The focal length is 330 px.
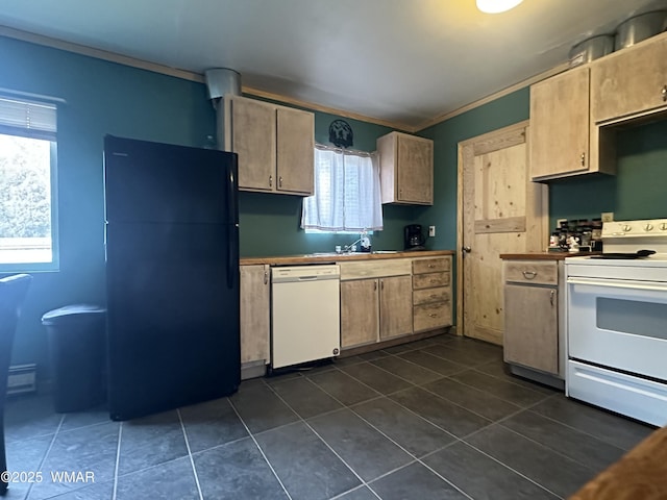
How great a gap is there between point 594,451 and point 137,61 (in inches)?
153

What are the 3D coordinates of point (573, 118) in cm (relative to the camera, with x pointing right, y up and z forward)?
(176, 97, 244)

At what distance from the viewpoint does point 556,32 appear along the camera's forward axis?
2361 mm

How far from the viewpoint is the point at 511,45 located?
8.27ft

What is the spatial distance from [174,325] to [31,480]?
0.89 metres

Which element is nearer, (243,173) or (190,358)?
(190,358)

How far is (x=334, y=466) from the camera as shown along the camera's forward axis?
1.56 meters

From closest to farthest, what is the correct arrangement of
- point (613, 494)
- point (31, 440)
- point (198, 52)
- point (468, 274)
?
point (613, 494) → point (31, 440) → point (198, 52) → point (468, 274)

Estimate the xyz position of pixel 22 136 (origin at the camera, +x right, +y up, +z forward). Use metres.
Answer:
(-2.21, 0.80, 2.36)

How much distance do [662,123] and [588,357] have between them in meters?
1.69

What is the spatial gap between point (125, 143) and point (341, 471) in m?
2.12

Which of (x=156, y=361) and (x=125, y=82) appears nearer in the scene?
(x=156, y=361)

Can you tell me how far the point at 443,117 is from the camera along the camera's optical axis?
3.88 m

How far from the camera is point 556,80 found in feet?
8.32

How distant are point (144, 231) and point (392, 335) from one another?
2327 mm

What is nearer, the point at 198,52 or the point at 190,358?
the point at 190,358

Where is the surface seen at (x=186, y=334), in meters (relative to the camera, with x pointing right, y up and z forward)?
(-0.94, -0.54, 2.12)

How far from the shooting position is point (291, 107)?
3.32 meters

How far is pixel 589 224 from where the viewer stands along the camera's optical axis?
2.60 metres

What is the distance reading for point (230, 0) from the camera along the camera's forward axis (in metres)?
2.02

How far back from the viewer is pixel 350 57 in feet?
8.77

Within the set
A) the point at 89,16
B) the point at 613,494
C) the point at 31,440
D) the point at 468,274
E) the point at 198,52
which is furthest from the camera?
the point at 468,274

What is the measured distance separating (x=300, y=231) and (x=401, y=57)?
1.78 metres
